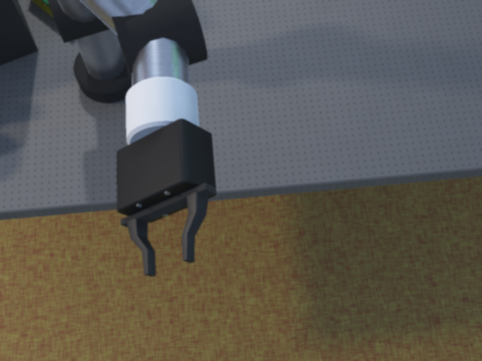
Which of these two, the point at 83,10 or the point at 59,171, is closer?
the point at 83,10

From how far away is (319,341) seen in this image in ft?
5.356

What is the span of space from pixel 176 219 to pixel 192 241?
1216mm

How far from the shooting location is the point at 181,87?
0.609 meters

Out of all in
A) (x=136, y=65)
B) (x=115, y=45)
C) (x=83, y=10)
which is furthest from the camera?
(x=115, y=45)

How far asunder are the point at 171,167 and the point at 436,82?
0.550 m

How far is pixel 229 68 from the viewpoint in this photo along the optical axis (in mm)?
988

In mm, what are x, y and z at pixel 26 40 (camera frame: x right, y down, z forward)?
(-313, -205, 974)

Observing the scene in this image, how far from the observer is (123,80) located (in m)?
0.942

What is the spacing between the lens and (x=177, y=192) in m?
0.569

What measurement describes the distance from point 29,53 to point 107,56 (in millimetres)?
175

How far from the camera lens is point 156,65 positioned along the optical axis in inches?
24.35

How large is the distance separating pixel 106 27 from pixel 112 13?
0.659ft

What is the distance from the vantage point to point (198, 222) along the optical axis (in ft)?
1.829

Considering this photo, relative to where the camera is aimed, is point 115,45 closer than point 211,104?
Yes

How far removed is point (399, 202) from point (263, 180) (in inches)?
37.13

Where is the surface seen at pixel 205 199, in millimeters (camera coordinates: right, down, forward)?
(-30, 16, 563)

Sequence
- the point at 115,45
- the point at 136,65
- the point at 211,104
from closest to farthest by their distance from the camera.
the point at 136,65
the point at 115,45
the point at 211,104

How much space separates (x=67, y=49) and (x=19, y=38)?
72 mm

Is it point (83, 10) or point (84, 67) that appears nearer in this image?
point (83, 10)

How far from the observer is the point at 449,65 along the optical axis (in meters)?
0.984

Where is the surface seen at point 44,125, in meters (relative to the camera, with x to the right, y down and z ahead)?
(-0.281, -0.079, 0.955)

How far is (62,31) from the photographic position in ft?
2.656
